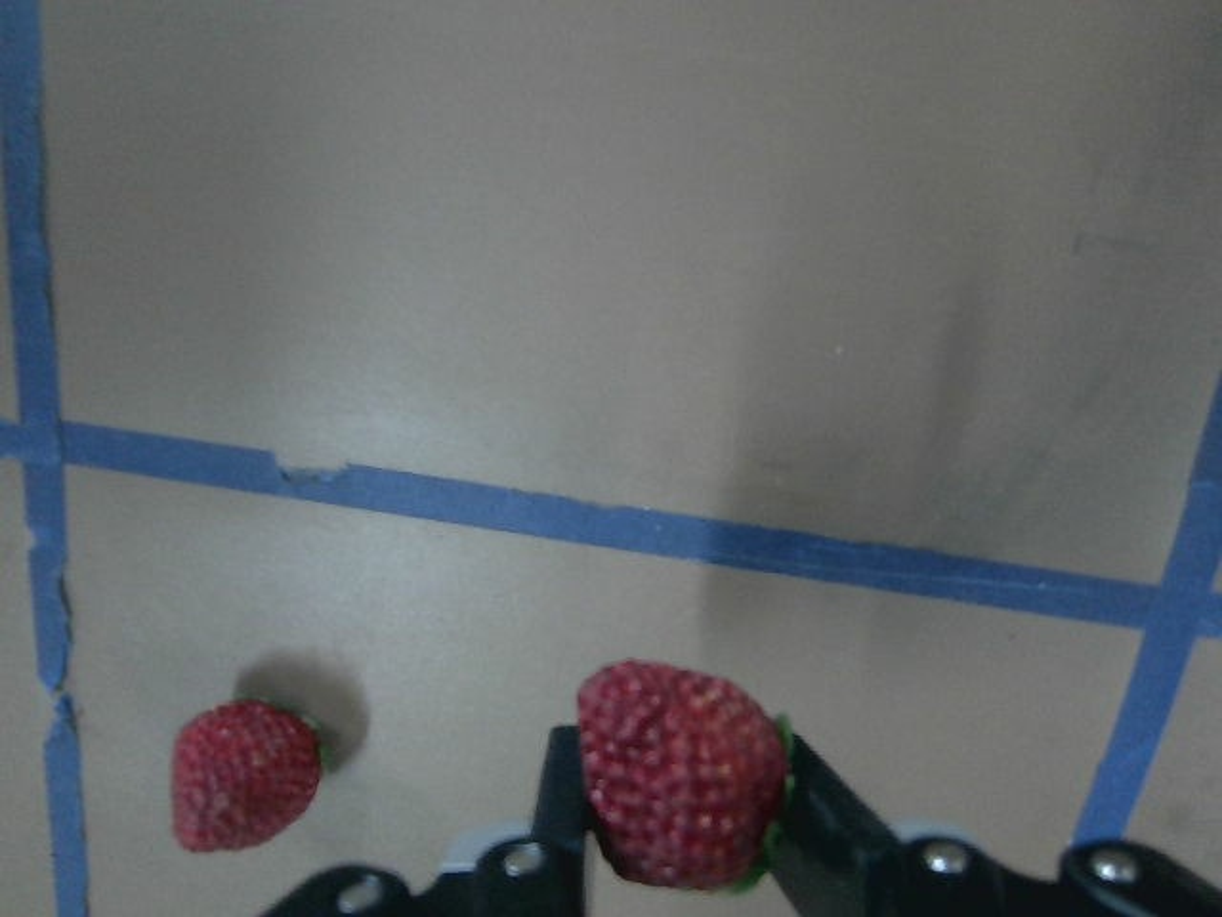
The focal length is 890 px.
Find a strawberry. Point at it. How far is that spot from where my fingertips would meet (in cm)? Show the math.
Where the fingertips would meet: pixel (681, 780), depth ≈ 16.0 cm
Strawberry: pixel (684, 763), depth ≈ 12.9 cm
Ahead = object depth − fingertip depth = 12.9 − 16.0 = -3.1 cm
Right of the fingertips ≈ -0.2 cm
Down from the fingertips ≈ -1.4 cm
Straight-line distance = √(ahead² + right² + down²) = √((-3.1)² + (-0.2)² + (-1.4)²) = 3.4 cm
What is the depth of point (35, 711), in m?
0.215
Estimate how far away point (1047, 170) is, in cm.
15.9
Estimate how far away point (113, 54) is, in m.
0.171
